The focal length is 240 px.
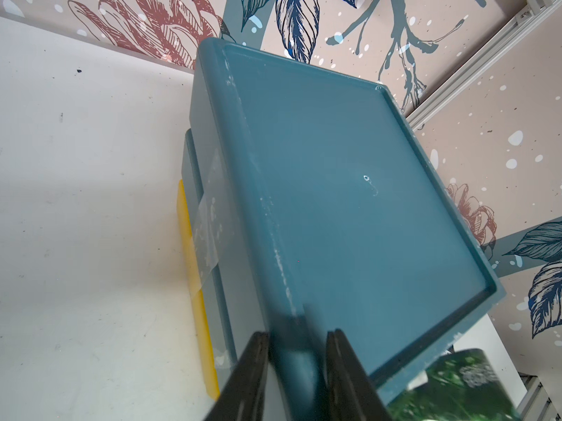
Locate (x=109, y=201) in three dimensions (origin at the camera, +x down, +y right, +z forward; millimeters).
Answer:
(-11, -203, 298)

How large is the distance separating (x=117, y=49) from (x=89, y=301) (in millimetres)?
392

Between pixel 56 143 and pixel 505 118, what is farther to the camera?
pixel 505 118

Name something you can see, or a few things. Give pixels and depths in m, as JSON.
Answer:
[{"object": "teal cabinet", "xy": [330, 181], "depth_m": 0.158}]

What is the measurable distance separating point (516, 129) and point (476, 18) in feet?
0.935

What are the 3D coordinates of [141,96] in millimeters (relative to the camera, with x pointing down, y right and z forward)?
(-168, -218, 386)

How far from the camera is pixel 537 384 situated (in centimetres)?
52.5

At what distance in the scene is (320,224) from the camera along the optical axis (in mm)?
140

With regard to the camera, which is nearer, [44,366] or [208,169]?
[208,169]

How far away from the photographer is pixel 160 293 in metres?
0.277

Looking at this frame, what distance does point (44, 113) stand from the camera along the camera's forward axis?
0.310 metres

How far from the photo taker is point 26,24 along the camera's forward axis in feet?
1.152

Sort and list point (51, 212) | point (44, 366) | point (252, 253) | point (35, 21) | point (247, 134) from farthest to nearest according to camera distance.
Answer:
point (35, 21) → point (51, 212) → point (44, 366) → point (247, 134) → point (252, 253)

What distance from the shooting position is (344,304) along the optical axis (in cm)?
12.5

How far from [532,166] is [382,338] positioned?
2.362ft

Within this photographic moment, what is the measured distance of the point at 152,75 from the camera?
414 mm

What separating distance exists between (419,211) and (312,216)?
0.110 metres

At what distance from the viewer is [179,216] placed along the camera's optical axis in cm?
30.4
